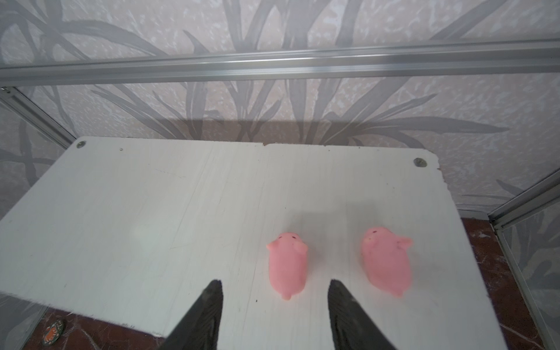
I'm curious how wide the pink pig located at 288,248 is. about 1 inch
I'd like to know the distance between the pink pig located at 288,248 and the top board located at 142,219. about 7 inches
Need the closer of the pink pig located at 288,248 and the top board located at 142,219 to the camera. the pink pig
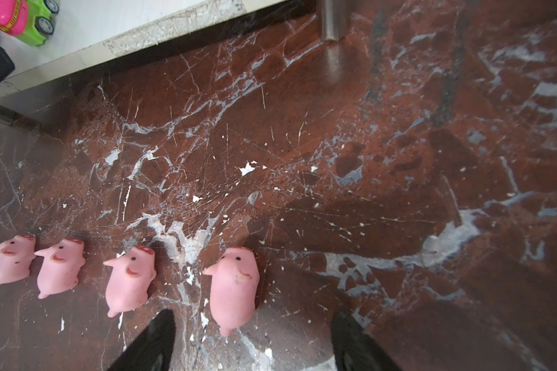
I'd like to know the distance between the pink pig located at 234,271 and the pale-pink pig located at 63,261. about 7 inches
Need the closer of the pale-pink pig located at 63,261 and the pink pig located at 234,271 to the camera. the pink pig
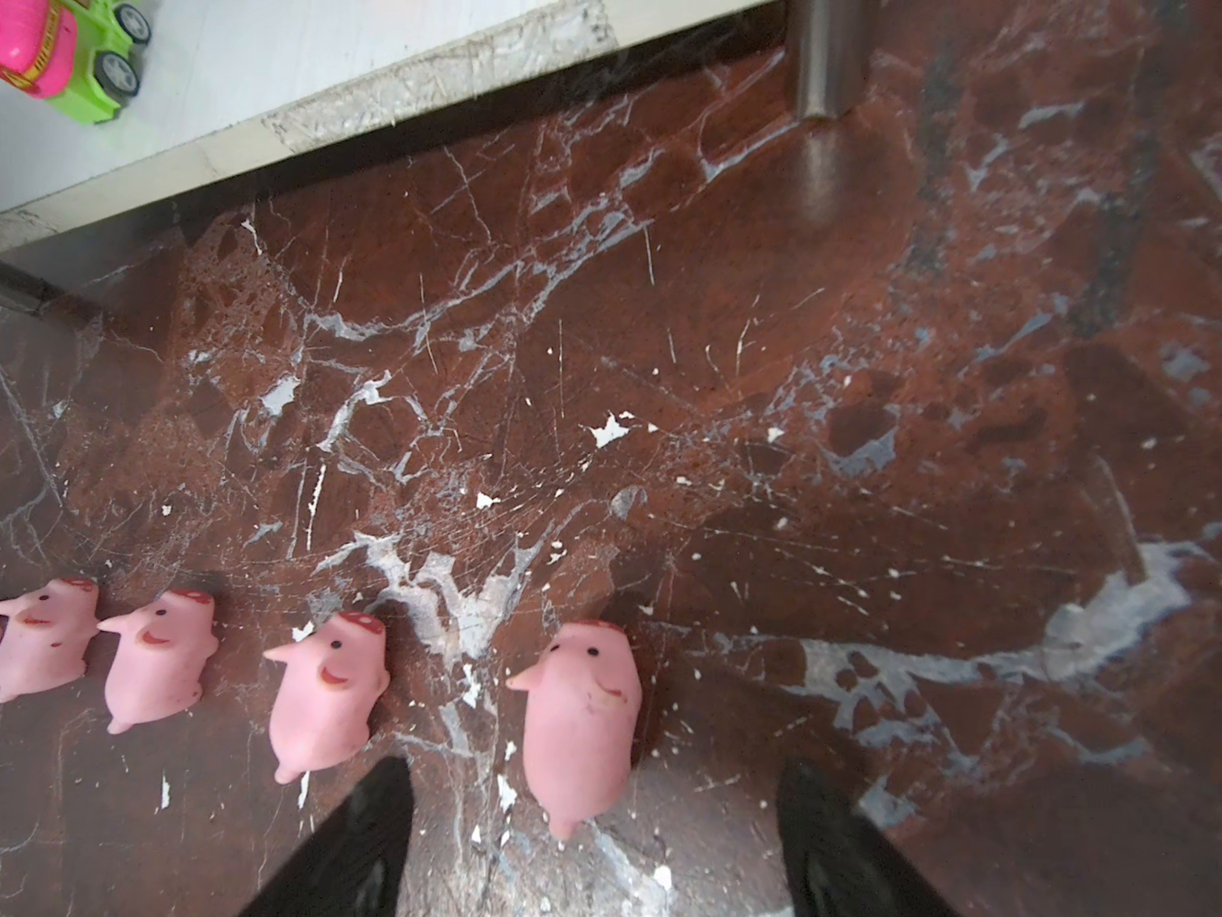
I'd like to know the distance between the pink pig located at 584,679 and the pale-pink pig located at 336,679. about 3 inches
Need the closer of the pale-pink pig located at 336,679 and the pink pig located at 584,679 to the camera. the pink pig
